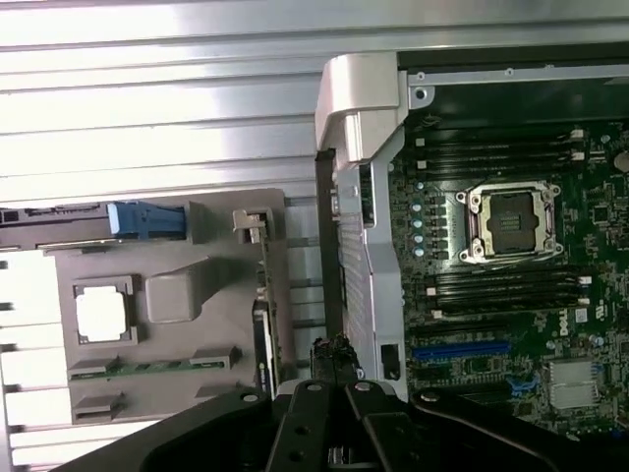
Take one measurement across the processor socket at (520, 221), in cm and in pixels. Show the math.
Real span ~ 8.4 cm
Edge pixels: (468, 224), (554, 220)
Span in pixels = sqrt((554 - 468)**2 + (224 - 220)**2) = 86 px
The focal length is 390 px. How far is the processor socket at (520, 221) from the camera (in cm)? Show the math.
Distance = focal length * real span / span in pixels = 390 * 8.4 / 86 = 38.1 cm
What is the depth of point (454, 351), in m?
0.36
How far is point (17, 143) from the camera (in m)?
0.36
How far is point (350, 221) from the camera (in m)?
0.27
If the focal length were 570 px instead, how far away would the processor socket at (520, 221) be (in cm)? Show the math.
Distance = focal length * real span / span in pixels = 570 * 8.4 / 86 = 55.7 cm
